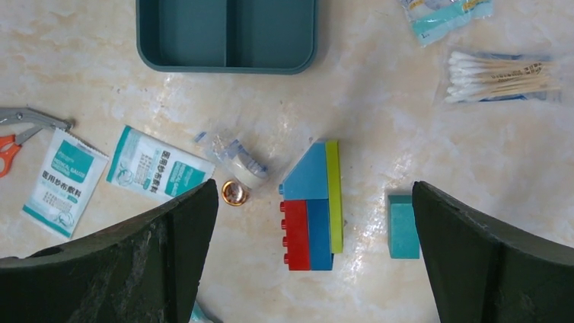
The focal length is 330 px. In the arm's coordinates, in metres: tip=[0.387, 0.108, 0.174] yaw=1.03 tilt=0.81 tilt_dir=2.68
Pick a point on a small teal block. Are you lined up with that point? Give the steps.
Small teal block: pixel (402, 229)
Going straight down, the gripper lands at: (328, 158)
Error right in the image ≈ 0.064 m
Error up in the image ≈ -0.062 m
Image right, in the arm's axes = (cos(yaw), sin(yaw)) = (cos(1.03), sin(1.03)) = (0.515, 0.857)
Image up, in the arm's axes = (-sin(yaw), cos(yaw)) = (-0.857, 0.515)
Move = error right × image right + error up × image up = 0.064 × (0.515, 0.857) + (-0.062) × (-0.857, 0.515) = (0.086, 0.023) m
Target = tip + move = (0.387, 0.108) + (0.086, 0.023) = (0.473, 0.131) m
Length of the move = √(0.086² + 0.023²) = 0.089 m
Lined up (within 0.02 m)? 0.089 ≥ 0.02, so no
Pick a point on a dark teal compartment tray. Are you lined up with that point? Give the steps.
Dark teal compartment tray: pixel (227, 8)
Going straight down, the gripper lands at: (328, 158)
Error right in the image ≈ -0.090 m
Error up in the image ≈ 0.128 m
Image right, in the arm's axes = (cos(yaw), sin(yaw)) = (cos(1.03), sin(1.03)) = (0.515, 0.857)
Image up, in the arm's axes = (-sin(yaw), cos(yaw)) = (-0.857, 0.515)
Move = error right × image right + error up × image up = -0.090 × (0.515, 0.857) + 0.128 × (-0.857, 0.515) = (-0.156, -0.011) m
Target = tip + move = (0.387, 0.108) + (-0.156, -0.011) = (0.231, 0.097) m
Length of the move = √((-0.156)² + (-0.011)²) = 0.156 m
Lined up (within 0.02 m)? 0.156 ≥ 0.02, so no
